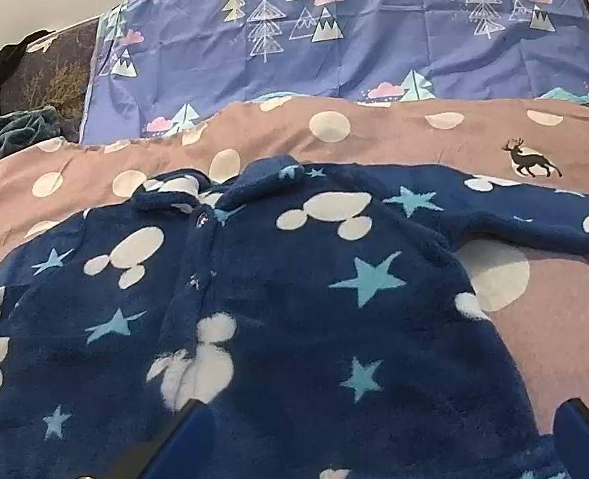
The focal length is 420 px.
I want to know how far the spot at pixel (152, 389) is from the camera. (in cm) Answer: 21.9 cm.
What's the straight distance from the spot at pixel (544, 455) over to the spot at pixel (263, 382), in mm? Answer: 151 mm.
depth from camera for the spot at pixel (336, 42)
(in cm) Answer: 99.8 cm.
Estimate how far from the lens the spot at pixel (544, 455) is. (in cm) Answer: 13.1 cm.
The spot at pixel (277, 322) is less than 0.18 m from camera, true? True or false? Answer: False.
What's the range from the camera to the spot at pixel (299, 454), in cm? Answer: 18.1 cm.
